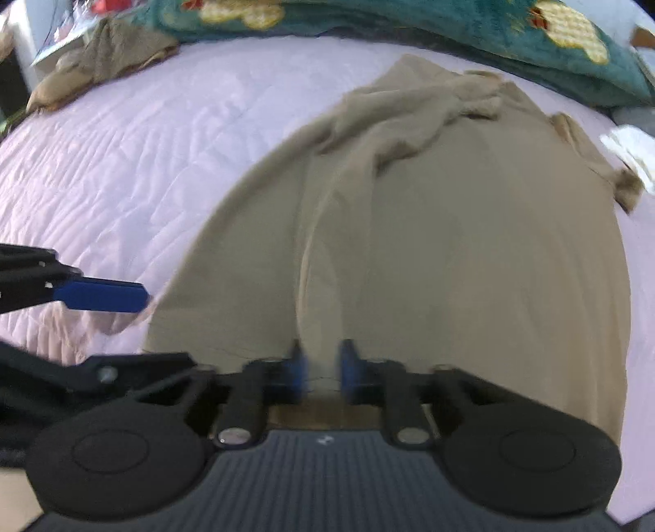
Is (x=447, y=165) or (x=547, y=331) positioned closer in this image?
(x=547, y=331)

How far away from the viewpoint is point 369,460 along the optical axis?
0.161ft

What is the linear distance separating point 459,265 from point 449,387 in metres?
0.130

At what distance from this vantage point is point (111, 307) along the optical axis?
0.149 metres

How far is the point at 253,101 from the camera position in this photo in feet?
1.072

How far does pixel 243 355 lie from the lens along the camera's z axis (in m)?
0.138

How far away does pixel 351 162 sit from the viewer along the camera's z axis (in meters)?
0.192

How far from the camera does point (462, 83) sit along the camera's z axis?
1.103ft

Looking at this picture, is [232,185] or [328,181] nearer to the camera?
[328,181]

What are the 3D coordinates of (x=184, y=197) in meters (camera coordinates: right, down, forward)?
(-0.114, -0.062, 0.218)

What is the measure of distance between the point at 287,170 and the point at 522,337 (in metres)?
0.194

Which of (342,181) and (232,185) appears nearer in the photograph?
(342,181)

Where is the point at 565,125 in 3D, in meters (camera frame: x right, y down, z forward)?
(0.376, -0.235, 0.319)

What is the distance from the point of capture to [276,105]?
31.7cm

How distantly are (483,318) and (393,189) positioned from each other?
10.7cm

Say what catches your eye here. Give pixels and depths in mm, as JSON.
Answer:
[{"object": "shirt", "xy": [470, 245], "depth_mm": 196}]

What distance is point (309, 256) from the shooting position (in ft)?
0.513

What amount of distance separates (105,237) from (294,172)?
160 millimetres
